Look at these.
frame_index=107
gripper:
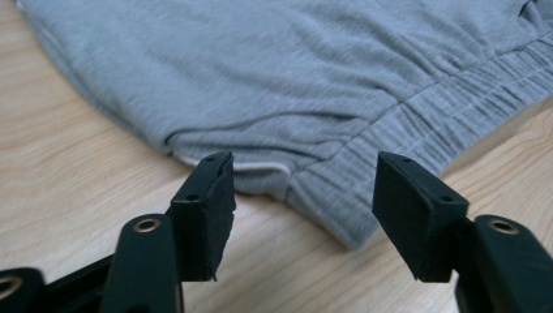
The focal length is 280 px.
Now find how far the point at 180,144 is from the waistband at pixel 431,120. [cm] Roughly 14.0 cm.
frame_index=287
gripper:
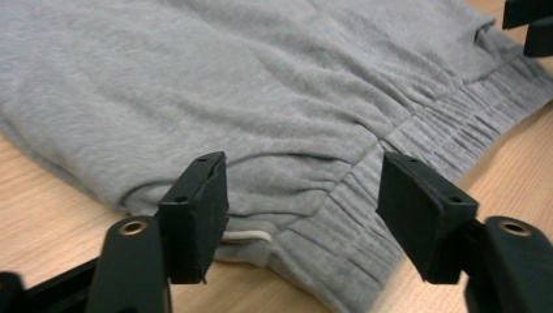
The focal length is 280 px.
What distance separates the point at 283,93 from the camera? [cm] That's 18.7 cm.
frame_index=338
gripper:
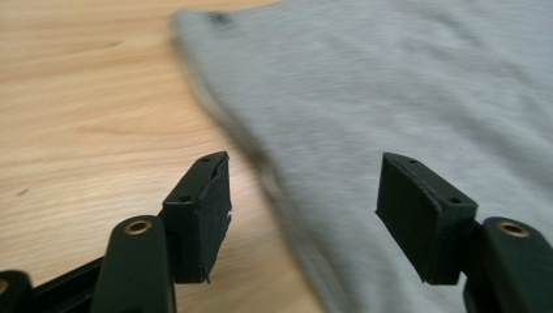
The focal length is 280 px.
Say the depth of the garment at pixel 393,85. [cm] It's about 19.0 cm away.
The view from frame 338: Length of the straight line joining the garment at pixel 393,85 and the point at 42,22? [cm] Approximately 22.0 cm.
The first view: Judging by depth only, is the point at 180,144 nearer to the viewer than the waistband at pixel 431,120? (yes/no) yes
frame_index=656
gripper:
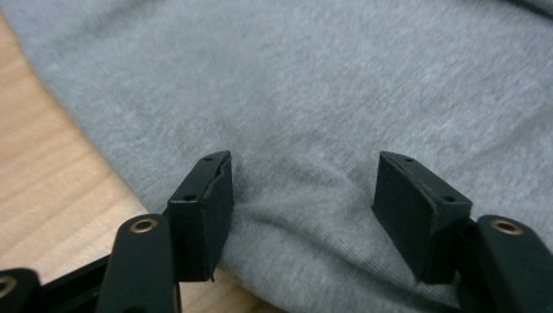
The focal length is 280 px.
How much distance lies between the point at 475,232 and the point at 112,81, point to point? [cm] Estimated: 13.8 cm.
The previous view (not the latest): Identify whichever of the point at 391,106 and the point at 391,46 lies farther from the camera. The point at 391,46 lies farther out.
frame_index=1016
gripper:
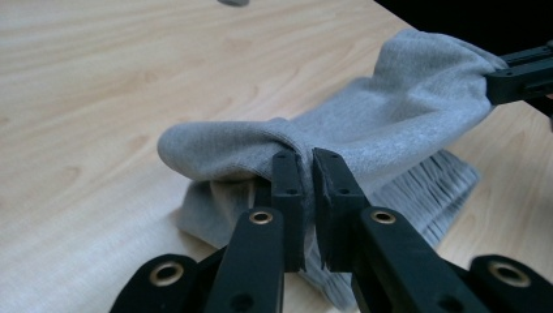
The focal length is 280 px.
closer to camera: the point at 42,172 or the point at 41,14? The point at 42,172, by the look of it.
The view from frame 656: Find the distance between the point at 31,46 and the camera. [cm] I'd say 13.4 cm.
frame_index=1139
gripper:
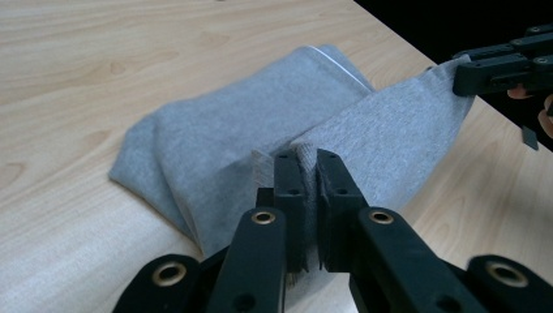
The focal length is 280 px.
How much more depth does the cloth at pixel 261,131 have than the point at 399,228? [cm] Around 13.9 cm deeper.
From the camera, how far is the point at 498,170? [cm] 33.4 cm, roughly.
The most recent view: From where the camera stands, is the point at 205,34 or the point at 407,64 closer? Closer: the point at 205,34
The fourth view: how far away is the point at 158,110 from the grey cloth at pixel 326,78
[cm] Just about 7.0 cm.
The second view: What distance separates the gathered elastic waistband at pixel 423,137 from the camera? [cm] It's roughly 17.6 cm from the lens.
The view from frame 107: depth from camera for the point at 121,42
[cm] Around 18.8 cm.
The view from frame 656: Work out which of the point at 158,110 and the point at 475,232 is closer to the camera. Closer: the point at 475,232
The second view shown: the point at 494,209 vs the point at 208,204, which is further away The point at 494,209 is farther.
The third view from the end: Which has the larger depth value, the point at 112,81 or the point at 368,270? The point at 112,81 is more distant.
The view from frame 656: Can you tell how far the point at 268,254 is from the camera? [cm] Somewhere near 8.6 cm.
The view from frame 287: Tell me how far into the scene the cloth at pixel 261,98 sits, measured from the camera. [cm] The camera is 17.9 cm from the cloth at pixel 261,98.
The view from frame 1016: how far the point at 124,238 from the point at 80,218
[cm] ~3.0 cm
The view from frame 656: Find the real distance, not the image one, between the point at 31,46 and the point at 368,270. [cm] Straight line: 17.4 cm.
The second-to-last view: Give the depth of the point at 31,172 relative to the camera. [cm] Around 18.2 cm.
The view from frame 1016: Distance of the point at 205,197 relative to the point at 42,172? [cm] Close to 11.2 cm.
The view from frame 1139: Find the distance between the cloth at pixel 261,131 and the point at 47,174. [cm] 13.7 cm or so.
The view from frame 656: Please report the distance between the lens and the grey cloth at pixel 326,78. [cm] Depth: 12.0 cm.
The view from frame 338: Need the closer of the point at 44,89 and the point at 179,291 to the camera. The point at 179,291 is closer.
